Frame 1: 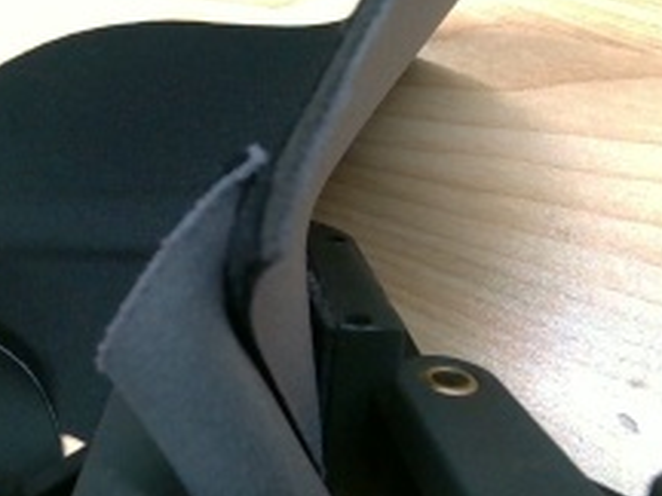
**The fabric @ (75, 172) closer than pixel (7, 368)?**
No

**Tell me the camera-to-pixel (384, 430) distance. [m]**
0.078m

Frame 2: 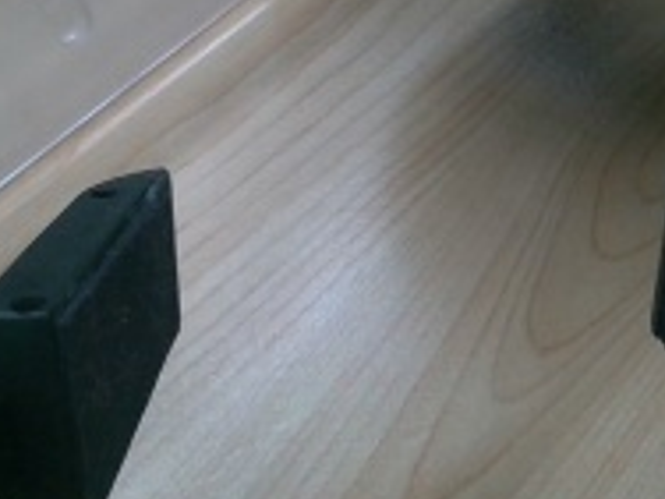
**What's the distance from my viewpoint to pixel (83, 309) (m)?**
0.088m

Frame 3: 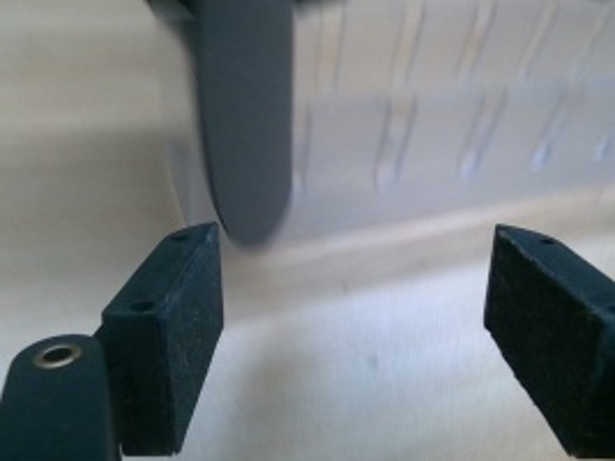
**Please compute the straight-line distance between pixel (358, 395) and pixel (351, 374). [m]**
0.010m

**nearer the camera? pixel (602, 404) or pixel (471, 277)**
Pixel (602, 404)

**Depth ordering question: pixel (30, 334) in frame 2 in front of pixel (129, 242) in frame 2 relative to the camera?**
Yes

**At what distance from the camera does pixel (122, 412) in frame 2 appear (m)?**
0.107m

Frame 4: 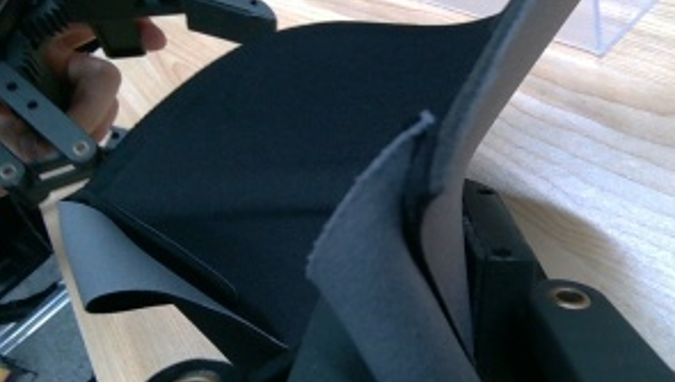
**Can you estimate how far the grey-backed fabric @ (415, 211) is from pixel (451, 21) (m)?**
0.254m

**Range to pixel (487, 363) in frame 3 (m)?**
0.254m

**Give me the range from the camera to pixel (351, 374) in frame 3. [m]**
0.236m

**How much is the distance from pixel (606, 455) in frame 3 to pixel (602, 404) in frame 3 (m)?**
0.009m

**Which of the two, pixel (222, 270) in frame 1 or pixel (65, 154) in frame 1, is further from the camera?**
Pixel (65, 154) in frame 1

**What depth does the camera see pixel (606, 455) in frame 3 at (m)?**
0.076m

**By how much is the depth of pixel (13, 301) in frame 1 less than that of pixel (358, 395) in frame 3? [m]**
0.063m

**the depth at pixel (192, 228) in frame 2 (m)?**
0.281m

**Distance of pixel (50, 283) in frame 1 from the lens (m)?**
0.169m

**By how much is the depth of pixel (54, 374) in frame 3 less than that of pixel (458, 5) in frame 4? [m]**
0.223m

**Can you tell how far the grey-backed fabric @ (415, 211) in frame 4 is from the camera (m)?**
0.063m

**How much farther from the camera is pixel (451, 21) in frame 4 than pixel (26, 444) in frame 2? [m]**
0.200m

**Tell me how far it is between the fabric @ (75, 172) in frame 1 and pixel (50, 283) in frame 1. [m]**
0.035m

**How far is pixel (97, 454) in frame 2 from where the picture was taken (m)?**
0.095m

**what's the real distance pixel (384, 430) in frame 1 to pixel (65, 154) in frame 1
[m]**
0.145m

